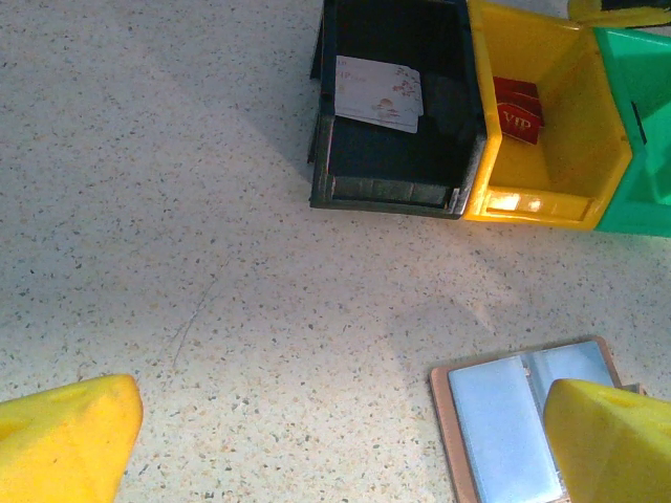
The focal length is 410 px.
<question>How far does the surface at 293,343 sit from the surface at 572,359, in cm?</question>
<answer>That's roughly 21.9cm.</answer>
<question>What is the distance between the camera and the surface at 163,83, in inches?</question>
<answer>Around 13.6in.</answer>
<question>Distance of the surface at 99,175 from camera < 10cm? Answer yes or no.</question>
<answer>No.</answer>
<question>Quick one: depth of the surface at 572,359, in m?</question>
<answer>The depth is 0.318m.</answer>
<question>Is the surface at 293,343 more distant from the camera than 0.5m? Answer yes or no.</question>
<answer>No.</answer>
